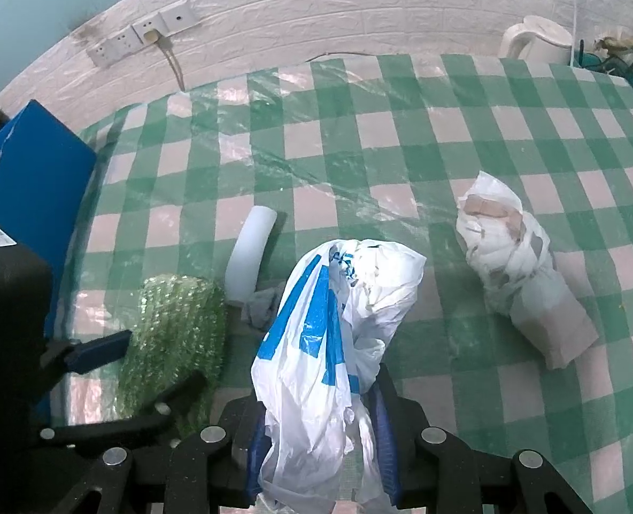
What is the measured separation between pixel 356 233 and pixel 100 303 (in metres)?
0.199

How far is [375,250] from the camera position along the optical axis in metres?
0.104

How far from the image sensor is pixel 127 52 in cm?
65.6

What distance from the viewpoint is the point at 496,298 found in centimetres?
16.6

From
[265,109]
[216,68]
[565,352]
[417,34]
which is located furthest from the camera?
[216,68]

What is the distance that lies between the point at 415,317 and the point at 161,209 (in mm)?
207

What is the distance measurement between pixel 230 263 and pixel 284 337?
13.2 centimetres

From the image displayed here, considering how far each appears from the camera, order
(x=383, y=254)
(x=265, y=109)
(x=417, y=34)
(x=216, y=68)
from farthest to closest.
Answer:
(x=216, y=68) > (x=417, y=34) > (x=265, y=109) > (x=383, y=254)

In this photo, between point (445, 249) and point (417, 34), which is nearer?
point (445, 249)

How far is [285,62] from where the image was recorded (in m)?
0.767

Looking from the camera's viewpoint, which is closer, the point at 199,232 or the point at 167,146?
the point at 199,232

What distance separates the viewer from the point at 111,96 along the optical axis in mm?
787

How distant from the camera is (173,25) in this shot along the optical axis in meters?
0.614

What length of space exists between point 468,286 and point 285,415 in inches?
6.13

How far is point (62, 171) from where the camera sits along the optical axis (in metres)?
0.246

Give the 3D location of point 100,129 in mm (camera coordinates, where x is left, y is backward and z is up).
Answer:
(253, -309, 157)

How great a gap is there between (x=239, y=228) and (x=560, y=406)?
0.248m

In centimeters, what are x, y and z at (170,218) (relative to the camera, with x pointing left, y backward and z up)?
(11.4, -24.1, 3.2)

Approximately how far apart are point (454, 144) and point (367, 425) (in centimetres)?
22.0

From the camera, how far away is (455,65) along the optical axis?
0.240 m

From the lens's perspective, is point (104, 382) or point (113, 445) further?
point (104, 382)

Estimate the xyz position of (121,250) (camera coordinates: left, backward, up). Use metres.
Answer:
(0.155, -0.231, 0.008)

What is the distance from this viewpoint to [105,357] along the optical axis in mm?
167
